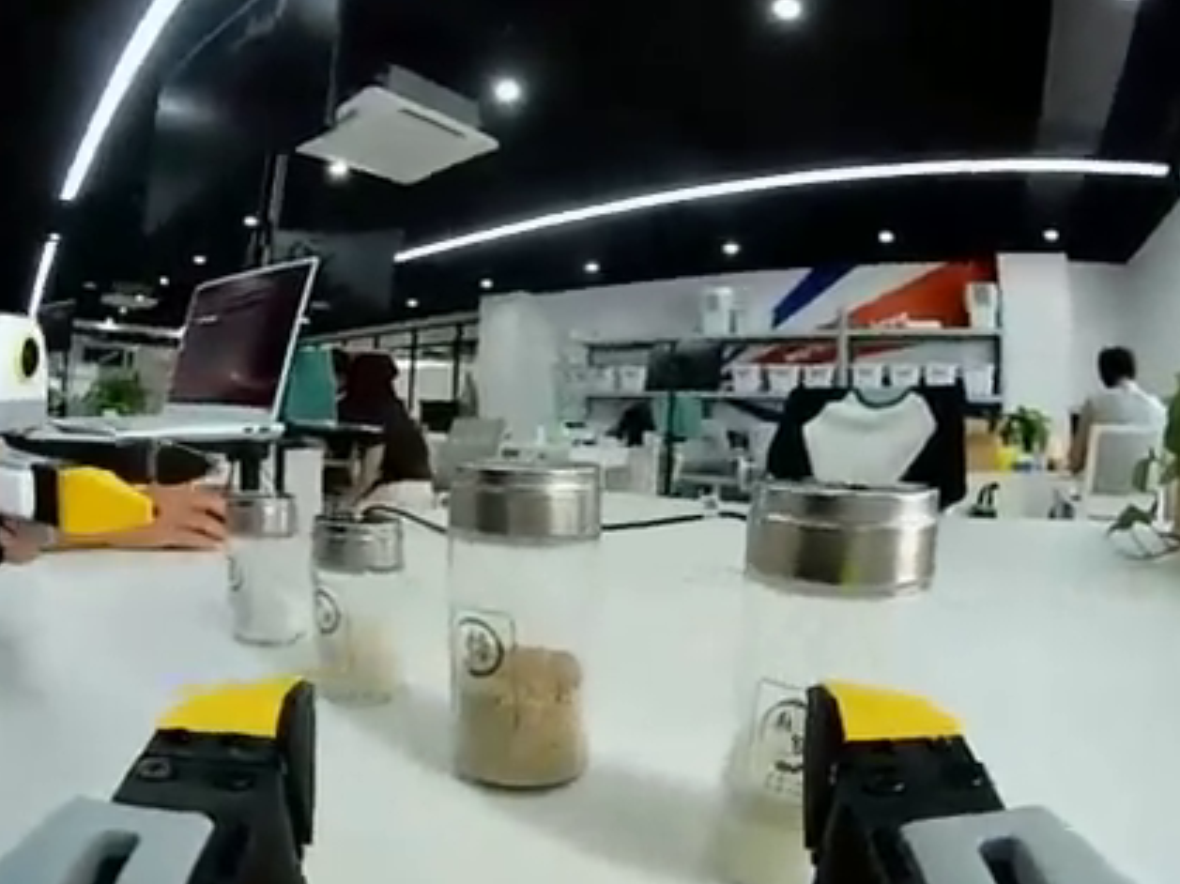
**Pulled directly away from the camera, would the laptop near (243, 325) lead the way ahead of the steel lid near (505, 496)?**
Yes.

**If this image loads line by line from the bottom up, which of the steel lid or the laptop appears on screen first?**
The steel lid.

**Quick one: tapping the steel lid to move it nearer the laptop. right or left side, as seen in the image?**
Right.

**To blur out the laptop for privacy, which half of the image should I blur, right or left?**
Left.

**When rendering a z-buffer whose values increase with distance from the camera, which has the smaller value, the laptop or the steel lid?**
The steel lid.

